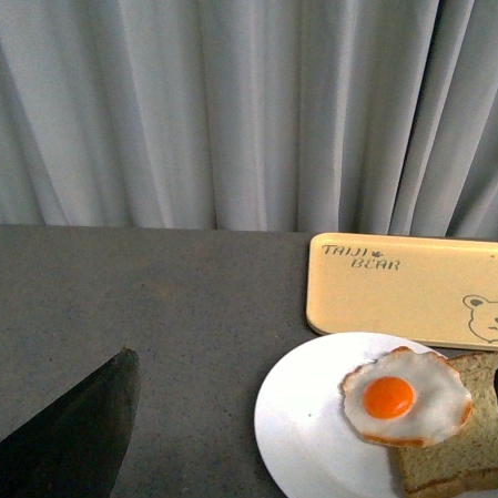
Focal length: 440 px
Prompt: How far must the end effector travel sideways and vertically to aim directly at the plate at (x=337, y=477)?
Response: Relative to where the gripper currently aims, the plate at (x=337, y=477) lies 1.5 inches right and 9.2 inches down.

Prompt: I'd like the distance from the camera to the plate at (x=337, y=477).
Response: In camera coordinates, the plate at (x=337, y=477) has a depth of 13.2 inches.

